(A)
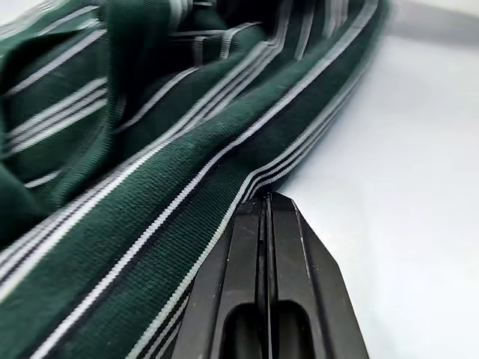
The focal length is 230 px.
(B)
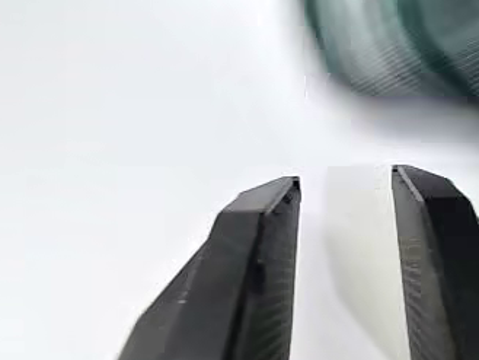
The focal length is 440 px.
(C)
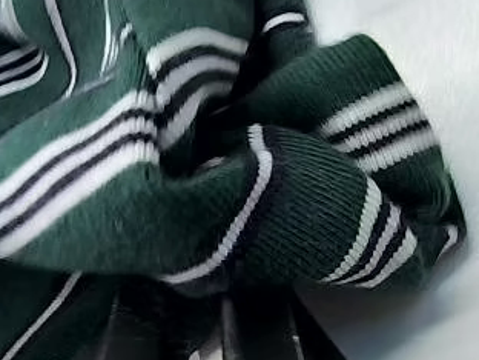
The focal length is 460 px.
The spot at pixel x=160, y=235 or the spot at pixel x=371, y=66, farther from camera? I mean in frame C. the spot at pixel x=371, y=66
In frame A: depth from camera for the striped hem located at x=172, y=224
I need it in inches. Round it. 3 in
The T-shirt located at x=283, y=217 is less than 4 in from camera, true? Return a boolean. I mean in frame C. true
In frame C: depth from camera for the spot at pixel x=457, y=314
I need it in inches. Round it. 3 in
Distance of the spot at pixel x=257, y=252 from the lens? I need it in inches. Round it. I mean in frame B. 3 in
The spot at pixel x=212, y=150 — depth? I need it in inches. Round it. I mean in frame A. 3 in
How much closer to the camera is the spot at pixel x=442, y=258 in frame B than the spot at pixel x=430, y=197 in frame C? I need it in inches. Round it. 1 in
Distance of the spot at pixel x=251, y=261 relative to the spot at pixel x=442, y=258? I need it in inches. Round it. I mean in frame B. 1 in
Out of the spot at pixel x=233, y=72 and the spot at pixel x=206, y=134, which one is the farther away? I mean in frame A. the spot at pixel x=233, y=72
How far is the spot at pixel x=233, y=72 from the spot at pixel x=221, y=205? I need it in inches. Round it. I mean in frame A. 3 in
